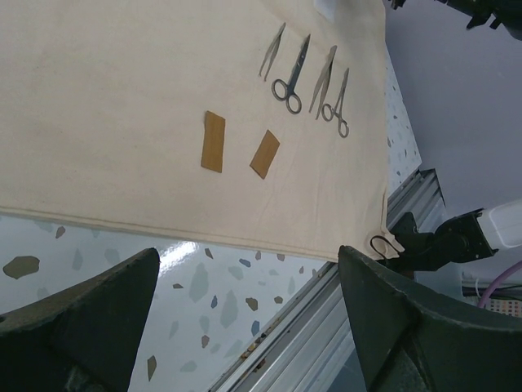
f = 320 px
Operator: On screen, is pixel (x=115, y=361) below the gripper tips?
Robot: yes
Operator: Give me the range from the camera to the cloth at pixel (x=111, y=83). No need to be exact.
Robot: 10 inches
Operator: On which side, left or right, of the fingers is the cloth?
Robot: left
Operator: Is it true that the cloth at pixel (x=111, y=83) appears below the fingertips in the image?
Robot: no
